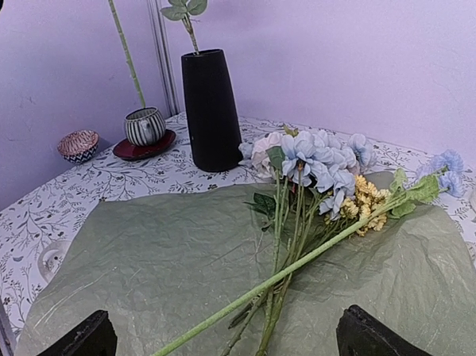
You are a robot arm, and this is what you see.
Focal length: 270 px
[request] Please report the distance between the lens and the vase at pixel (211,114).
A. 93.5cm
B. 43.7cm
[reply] B.
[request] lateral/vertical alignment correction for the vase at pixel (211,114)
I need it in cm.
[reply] 1.8cm to the left, then 1.3cm up
